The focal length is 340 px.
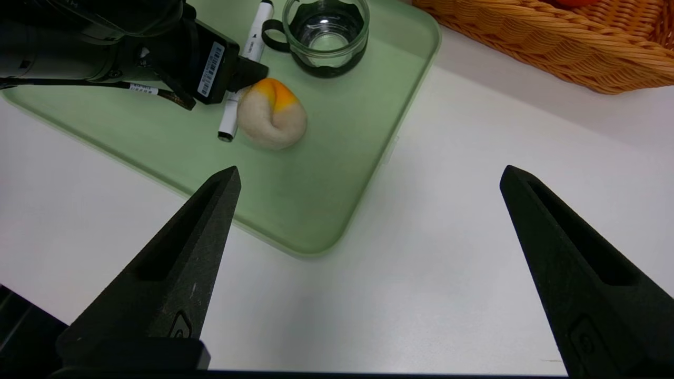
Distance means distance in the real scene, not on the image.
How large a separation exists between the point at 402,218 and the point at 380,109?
10.6cm

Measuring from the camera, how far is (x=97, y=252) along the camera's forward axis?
1.001 feet

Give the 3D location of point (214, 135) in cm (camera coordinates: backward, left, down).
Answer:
(-32.7, 12.0, -5.4)

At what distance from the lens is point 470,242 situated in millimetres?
299

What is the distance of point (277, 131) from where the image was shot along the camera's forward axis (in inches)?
11.27

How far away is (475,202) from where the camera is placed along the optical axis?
307 millimetres

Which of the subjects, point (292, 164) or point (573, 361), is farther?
point (292, 164)

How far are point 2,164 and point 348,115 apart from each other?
0.337 metres

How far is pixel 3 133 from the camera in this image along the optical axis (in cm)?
33.4

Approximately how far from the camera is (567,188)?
308 mm

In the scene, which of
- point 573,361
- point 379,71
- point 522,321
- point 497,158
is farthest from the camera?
point 379,71

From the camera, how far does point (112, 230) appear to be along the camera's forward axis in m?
0.309

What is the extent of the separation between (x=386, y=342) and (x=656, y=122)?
326 millimetres

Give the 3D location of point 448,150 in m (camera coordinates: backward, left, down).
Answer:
(-0.319, -0.101, -0.038)

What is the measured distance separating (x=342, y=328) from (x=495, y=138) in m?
0.223

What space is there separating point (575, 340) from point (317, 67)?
11.38 inches

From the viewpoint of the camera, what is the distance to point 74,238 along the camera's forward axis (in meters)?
0.309

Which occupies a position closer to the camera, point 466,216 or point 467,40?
point 466,216

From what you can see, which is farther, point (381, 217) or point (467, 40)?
point (467, 40)

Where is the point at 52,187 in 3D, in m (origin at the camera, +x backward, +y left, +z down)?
(-0.321, 0.272, -0.004)

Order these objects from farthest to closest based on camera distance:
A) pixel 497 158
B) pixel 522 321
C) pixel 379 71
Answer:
pixel 379 71, pixel 497 158, pixel 522 321

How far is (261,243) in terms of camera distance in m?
0.303

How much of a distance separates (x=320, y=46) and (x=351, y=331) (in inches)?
10.65
